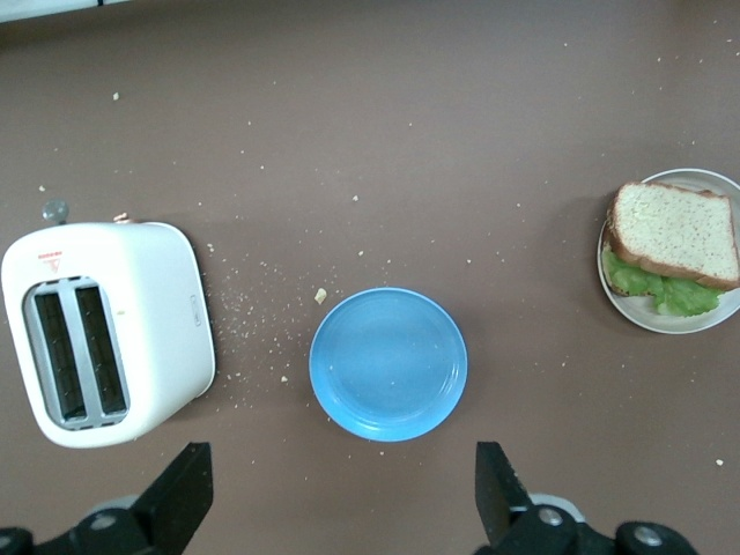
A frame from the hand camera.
the depth at the spot at (682, 427)?
A. 54 mm
B. 579 mm
C. 120 mm
D. 263 mm
=> B. 579 mm
How distant is the spot at (682, 427) from the spot at (638, 236)?
A. 42 mm
B. 281 mm
C. 80 mm
D. 150 mm
=> B. 281 mm
How far apart, point to point, are the spot at (355, 109) and the spot at (335, 118)?
A. 27 mm
B. 42 mm
=> A. 27 mm
So which is further, the spot at (638, 236) or the spot at (365, 534)?
A. the spot at (638, 236)
B. the spot at (365, 534)
=> B. the spot at (365, 534)
Could you estimate how far the spot at (335, 118) is from the camera?
A. 800 mm
B. 268 mm
C. 386 mm
D. 556 mm
=> D. 556 mm
